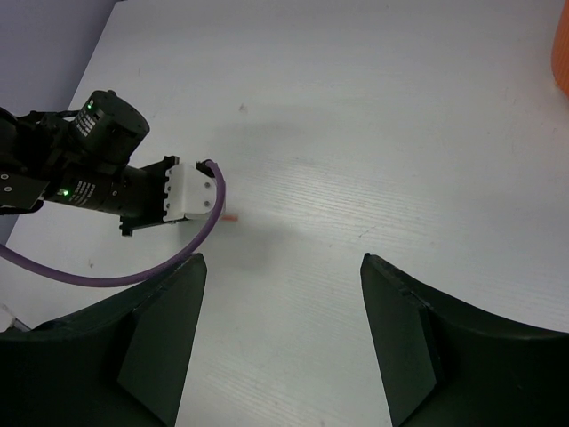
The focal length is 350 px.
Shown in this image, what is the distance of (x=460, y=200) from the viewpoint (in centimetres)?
35.4

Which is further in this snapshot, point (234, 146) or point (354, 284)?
point (234, 146)

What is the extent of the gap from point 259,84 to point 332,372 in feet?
1.32

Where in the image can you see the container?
[562, 53]

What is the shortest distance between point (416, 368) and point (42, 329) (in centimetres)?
8.5

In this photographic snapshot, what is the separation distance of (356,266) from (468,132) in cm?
18.5

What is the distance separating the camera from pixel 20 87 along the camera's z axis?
719mm

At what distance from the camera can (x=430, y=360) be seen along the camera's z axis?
0.254 feet

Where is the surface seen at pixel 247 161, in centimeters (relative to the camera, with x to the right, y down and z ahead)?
(-4.7, -7.1, 49.2)

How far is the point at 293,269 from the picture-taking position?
0.41m

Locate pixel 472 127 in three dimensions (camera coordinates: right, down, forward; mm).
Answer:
(204, -90, 370)

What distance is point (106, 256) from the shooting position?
562mm

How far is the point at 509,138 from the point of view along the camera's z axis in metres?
0.35

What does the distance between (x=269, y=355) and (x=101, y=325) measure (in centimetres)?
35.0

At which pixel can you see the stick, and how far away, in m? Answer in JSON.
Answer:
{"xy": [231, 217], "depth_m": 0.474}

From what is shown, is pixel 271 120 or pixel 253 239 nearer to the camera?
pixel 253 239

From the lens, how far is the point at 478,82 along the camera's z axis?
38.1 cm

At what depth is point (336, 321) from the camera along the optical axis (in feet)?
1.22

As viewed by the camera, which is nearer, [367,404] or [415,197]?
[367,404]
